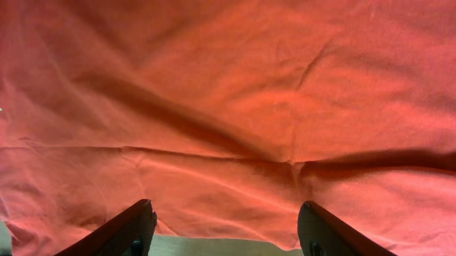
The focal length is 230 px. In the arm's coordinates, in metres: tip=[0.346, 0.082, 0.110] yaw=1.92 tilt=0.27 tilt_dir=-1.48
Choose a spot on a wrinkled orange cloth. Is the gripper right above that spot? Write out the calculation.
Wrinkled orange cloth: pixel (228, 107)
Where the gripper would land: (261, 121)
Error right in the picture ~ -0.030 m
Error up in the picture ~ 0.011 m
Picture right, in the arm's axes = (cos(yaw), sin(yaw)) = (cos(1.92), sin(1.92)) = (-0.342, 0.940)
Picture up, in the arm's axes = (-sin(yaw), cos(yaw)) = (-0.940, -0.342)
Move = error right * picture right + error up * picture up = -0.030 * (-0.342, 0.940) + 0.011 * (-0.940, -0.342) = (0.000, -0.032) m
Goal = tip + move = (0.346, 0.082) + (0.000, -0.032) = (0.346, 0.050) m
Length of the move = sqrt(0.000**2 + (-0.032)**2) = 0.032 m
Lined up (within 0.02 m)? 0.032 >= 0.02, so no
